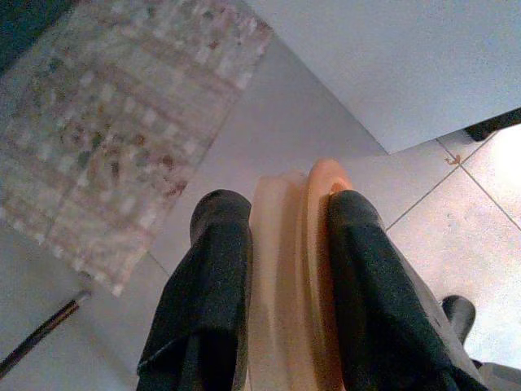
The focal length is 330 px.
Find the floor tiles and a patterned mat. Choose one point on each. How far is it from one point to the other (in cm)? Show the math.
Floor tiles: pixel (277, 131), depth ≈ 67.0 cm
Patterned mat: pixel (107, 122), depth ≈ 69.7 cm
Offset in the image plane ≈ 35.9 cm
Depth offset = 69.7 - 67.0 = 2.7 cm
Distance = √(offset in the image plane² + depth offset²) = √(35.9² + 2.7²) = 36.0 cm
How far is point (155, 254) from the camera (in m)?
0.694
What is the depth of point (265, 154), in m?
0.672
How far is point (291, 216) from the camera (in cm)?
8.4
